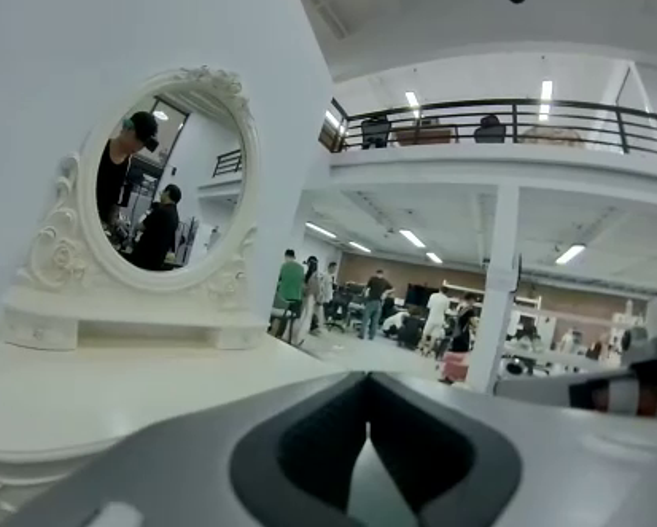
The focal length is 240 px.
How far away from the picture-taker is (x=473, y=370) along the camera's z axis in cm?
193.7

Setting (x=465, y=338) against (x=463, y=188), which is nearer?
(x=463, y=188)

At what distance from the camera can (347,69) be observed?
3.646 meters

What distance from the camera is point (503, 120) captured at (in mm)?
2224

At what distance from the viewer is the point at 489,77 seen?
2.920 m

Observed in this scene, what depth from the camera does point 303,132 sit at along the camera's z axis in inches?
37.85

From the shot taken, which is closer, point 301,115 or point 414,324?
point 301,115

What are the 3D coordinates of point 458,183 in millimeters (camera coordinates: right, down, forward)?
(1398, -867, 2270)

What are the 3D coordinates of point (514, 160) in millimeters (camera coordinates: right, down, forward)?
(1883, -1067, 1888)

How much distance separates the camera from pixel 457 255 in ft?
16.178

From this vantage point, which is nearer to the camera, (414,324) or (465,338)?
(465,338)

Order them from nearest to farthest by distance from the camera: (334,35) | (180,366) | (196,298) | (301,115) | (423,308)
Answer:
1. (180,366)
2. (196,298)
3. (301,115)
4. (334,35)
5. (423,308)

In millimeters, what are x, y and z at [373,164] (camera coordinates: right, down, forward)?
(565, -1299, 2948)

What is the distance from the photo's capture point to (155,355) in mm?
523

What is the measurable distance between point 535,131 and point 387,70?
9.595ft

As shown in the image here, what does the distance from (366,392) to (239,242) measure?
0.786 m

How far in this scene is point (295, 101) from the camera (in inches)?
34.80

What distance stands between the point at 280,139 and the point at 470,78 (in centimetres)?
445.8

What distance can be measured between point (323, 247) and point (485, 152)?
3.761 metres

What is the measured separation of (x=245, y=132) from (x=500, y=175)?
2.440 meters

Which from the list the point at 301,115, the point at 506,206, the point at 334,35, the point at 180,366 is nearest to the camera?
the point at 180,366

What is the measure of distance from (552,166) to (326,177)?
282.7 centimetres

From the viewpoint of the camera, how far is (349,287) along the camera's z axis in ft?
18.064
